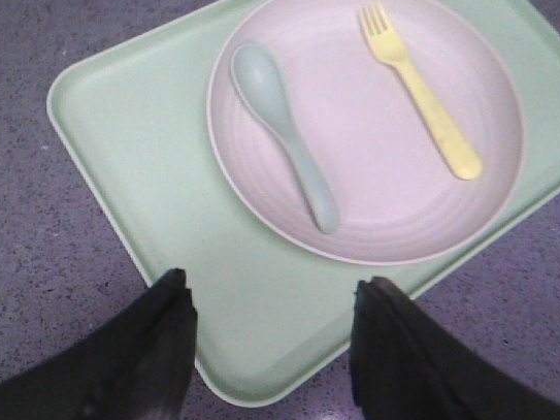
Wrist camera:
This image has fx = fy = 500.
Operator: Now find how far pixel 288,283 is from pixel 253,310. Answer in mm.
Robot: 28
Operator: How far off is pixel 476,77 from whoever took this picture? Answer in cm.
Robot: 38.1
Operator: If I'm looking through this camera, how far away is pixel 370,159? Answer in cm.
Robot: 36.1
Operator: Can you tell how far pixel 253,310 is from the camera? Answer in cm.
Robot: 31.9
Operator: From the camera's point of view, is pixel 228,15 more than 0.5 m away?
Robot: Nope.
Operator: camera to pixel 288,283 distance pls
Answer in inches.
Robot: 12.9
